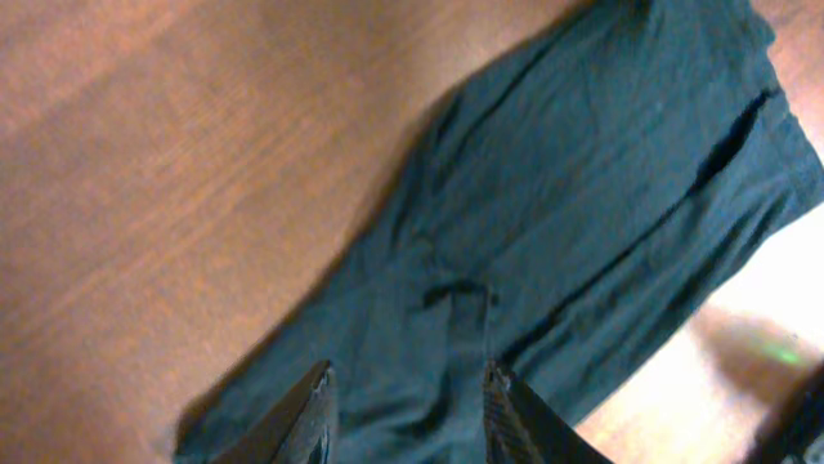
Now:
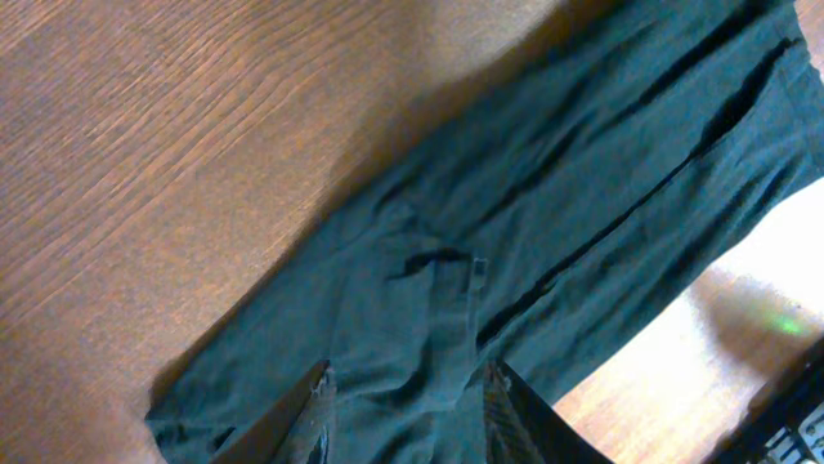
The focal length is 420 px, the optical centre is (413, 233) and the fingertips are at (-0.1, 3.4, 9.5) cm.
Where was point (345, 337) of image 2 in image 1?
[367, 370]
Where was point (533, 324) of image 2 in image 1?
[547, 353]
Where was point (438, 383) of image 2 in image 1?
[457, 413]
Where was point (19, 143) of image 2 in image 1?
[74, 180]
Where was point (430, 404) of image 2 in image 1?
[451, 434]
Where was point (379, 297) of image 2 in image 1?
[399, 329]
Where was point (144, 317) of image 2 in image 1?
[177, 347]
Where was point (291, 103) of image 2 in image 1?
[326, 144]
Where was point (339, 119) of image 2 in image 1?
[367, 158]
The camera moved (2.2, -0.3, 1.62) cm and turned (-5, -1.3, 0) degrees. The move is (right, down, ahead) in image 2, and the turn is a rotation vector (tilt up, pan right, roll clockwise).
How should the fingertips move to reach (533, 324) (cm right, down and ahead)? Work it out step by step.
In image 1: (547, 353)
Lens distortion: small
With the camera's turn undone = (547, 353) rotated by (5, 1.3, 0) degrees = (555, 315)
Shift in x = 555 - 533 = 22 px
Pixels from centre = 555 - 413 = 142 px
Depth = (focal length * move right - pixels from centre * move ahead) / shift = (420 * 2.2 - 142 * 1.62) / 22 = (924 - 230.04) / 22 = 693.96 / 22 = 31.5 cm
Right of the camera = (x - centre x) * depth / focal length = (533 - 413) * 31.5 / 420 = 9.0 cm
Down from the camera = (y - centre y) * depth / focal length = (324 - 233) * 31.5 / 420 = 6.8 cm
From the fingertips = (right, down, depth) - fingertips = (9.0, 6.8, 31.5) - (-0.1, 3.4, 9.5) = (9.1, 3.4, 22.0) cm
If I closed now, would that point be between the fingertips? no
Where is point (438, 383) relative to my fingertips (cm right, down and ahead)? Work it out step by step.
In image 1: (457, 413)
Lens distortion: small
With the camera's turn undone = (457, 413) rotated by (5, 1.3, 0) degrees = (465, 371)
Shift in x = 465 - 438 = 27 px
Pixels from centre = 465 - 413 = 52 px
Depth = (focal length * move right - pixels from centre * move ahead) / shift = (420 * 2.2 - 52 * 1.62) / 27 = (924 - 84.24) / 27 = 839.76 / 27 = 31.1 cm
Right of the camera = (x - centre x) * depth / focal length = (438 - 413) * 31.1 / 420 = 1.9 cm
Down from the camera = (y - centre y) * depth / focal length = (383 - 233) * 31.1 / 420 = 11.1 cm
From the fingertips = (right, down, depth) - fingertips = (1.9, 11.1, 31.1) - (-0.1, 3.4, 9.5) = (2.0, 7.7, 21.6) cm
If I closed now, would that point be between the fingertips? no
